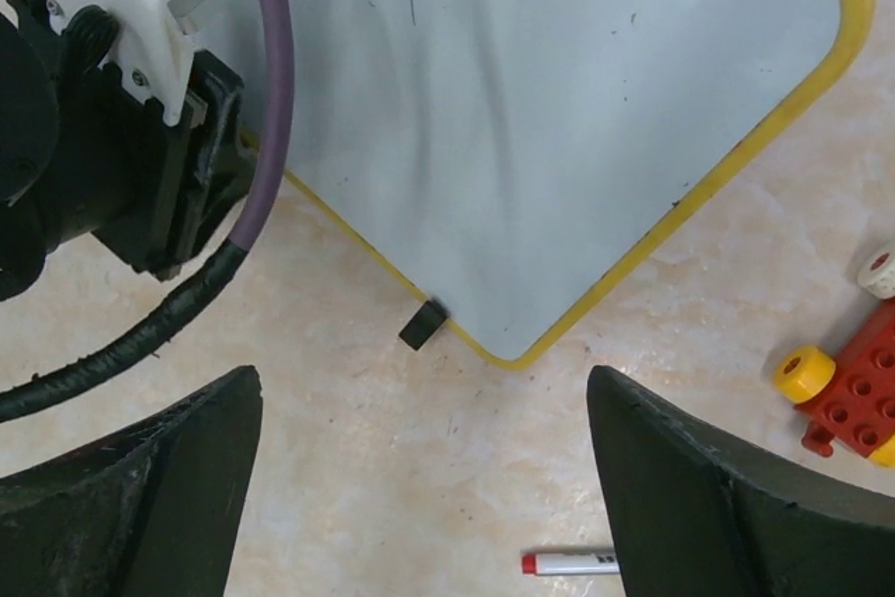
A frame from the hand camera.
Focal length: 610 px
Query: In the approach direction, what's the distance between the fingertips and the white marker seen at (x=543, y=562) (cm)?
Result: 1.5 centimetres.
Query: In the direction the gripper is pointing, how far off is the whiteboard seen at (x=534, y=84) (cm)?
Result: 9.8 centimetres.
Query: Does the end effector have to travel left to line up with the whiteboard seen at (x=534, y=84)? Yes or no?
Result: No.
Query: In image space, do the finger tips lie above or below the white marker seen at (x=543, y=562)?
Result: Above.
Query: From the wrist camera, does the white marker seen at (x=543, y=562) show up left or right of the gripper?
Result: Right.
